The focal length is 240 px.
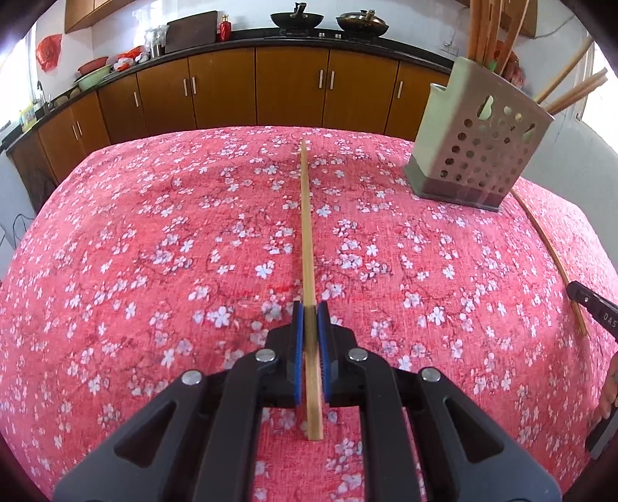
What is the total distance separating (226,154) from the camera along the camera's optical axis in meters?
0.236

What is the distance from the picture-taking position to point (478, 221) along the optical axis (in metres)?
0.201

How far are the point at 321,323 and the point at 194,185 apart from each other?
0.581 feet

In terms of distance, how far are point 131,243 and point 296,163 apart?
0.171 m

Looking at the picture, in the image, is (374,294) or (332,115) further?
(332,115)

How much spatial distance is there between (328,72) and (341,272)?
1.289 m

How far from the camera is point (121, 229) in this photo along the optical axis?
15.9 centimetres

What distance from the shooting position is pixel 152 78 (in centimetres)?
89.1

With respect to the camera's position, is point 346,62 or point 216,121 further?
point 216,121

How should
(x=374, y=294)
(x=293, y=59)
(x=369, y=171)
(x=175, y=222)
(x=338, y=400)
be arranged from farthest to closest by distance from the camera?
(x=293, y=59) → (x=369, y=171) → (x=175, y=222) → (x=374, y=294) → (x=338, y=400)

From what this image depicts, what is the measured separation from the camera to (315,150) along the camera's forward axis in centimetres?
24.8

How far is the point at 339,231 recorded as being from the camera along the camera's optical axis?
0.566 ft

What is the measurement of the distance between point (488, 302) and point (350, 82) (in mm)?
1317

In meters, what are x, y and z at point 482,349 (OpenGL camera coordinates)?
(0.116, -0.065, -0.116)

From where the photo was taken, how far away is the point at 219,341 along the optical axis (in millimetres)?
116

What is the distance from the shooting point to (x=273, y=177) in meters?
0.211

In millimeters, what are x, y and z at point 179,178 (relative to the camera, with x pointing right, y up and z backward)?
(-128, 73, -203)
